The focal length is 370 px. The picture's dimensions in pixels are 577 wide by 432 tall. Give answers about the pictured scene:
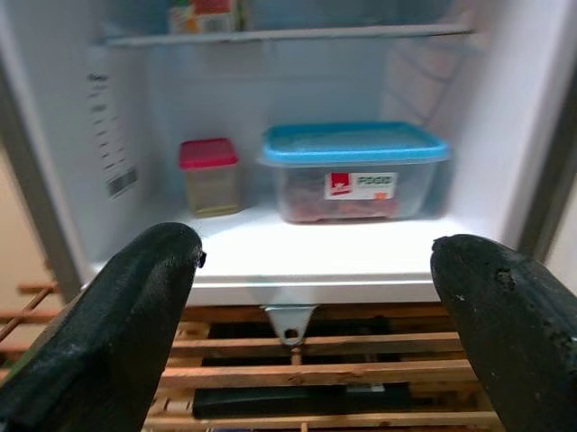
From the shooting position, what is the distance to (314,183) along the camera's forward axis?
36.9cm

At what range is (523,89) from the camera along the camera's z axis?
26.6cm

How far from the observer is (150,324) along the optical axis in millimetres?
68

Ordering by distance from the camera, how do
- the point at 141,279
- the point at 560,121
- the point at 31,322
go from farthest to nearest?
the point at 31,322 > the point at 560,121 > the point at 141,279

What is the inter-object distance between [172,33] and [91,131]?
0.12 m

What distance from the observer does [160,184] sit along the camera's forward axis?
453 millimetres

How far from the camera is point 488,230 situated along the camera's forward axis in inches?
12.48

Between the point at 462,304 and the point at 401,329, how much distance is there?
0.28 meters

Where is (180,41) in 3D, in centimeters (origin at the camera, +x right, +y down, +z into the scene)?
(-9.9, -15.6, 33.6)

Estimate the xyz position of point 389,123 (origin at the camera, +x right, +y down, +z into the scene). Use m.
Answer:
(0.123, -0.107, 0.447)

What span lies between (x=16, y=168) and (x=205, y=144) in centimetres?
20.1

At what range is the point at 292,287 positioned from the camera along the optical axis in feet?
1.07

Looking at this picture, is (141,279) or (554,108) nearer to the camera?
(141,279)

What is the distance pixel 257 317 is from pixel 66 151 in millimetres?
216

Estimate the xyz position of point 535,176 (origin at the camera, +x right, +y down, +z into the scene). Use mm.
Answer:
(178, -25, 263)

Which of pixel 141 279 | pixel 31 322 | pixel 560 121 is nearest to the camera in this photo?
pixel 141 279

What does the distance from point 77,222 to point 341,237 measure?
0.791 feet

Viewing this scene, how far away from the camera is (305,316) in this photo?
32.9cm

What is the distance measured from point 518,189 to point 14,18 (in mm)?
375

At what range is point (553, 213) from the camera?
0.26 meters

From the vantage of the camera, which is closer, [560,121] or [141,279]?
[141,279]

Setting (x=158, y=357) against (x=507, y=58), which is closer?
(x=158, y=357)

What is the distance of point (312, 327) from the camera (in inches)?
13.35
